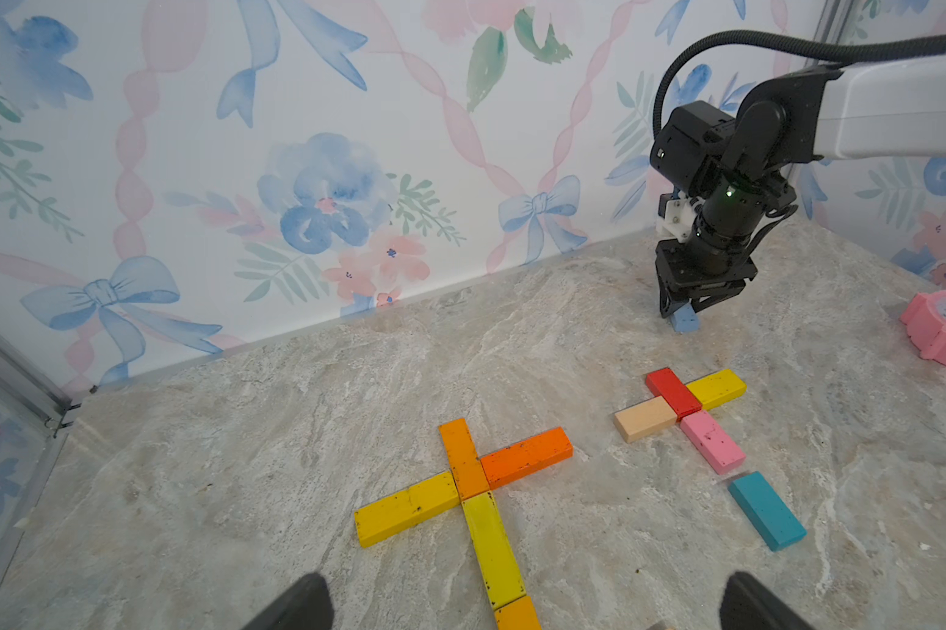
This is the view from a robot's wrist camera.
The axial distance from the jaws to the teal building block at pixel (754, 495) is 21 centimeters.
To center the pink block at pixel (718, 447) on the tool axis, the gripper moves 18 centimeters to the right and 17 centimeters down.
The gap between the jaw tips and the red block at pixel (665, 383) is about 40 centimeters.
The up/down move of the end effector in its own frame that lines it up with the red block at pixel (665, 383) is 15 centimeters down.
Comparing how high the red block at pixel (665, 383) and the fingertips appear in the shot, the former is higher.
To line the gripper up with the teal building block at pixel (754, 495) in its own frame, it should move 20 centimeters to the right and 18 centimeters down.
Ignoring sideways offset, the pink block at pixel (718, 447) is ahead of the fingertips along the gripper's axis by 26 centimeters.
